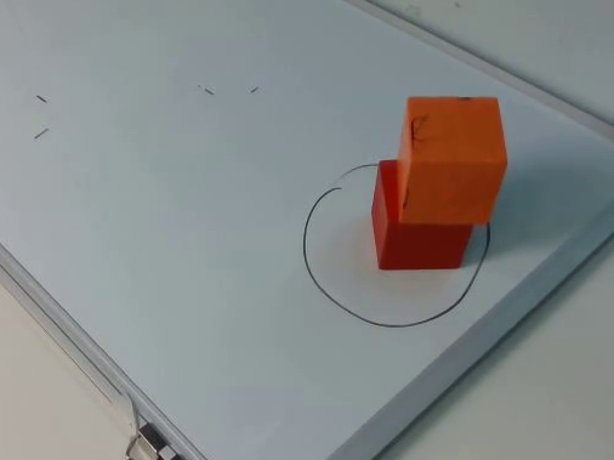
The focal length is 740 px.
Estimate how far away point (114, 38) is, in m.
0.65
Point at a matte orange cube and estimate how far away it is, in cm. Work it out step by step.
Position in the image: (453, 146)
Opposite edges: (452, 97), (452, 223)
Size in pixels = 223 - 97 = 126 px
Physical size ≈ 7.0 cm
Distance from the camera = focal length * physical size / size in pixels = 740 * 7.0 / 126 = 41.1 cm
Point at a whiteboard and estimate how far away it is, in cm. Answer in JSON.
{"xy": [146, 148], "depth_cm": 56.7}
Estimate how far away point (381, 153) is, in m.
0.54
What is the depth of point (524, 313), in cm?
45.6
